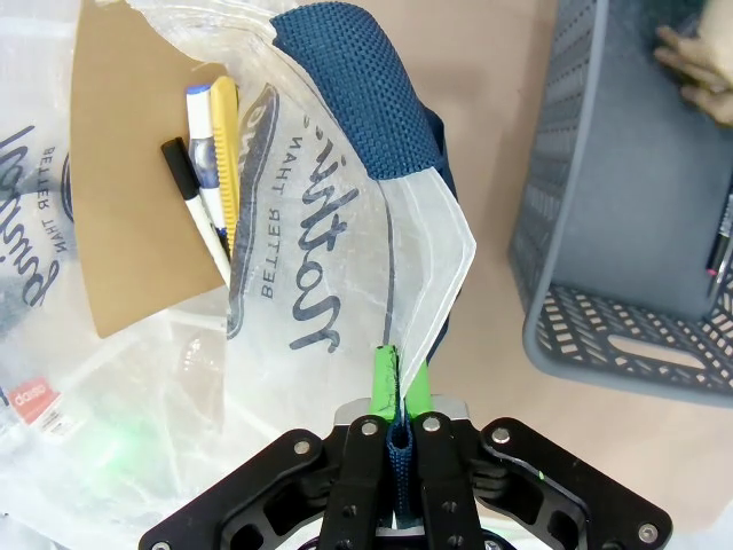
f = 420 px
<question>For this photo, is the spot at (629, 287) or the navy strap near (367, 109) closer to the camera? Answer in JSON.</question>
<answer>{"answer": "navy strap near (367, 109)"}</answer>
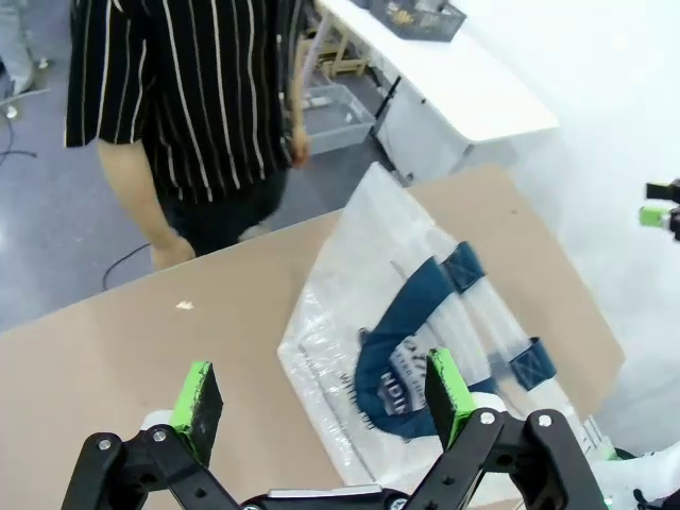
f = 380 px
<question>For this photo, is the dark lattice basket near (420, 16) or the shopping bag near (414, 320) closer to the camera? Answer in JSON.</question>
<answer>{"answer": "shopping bag"}</answer>
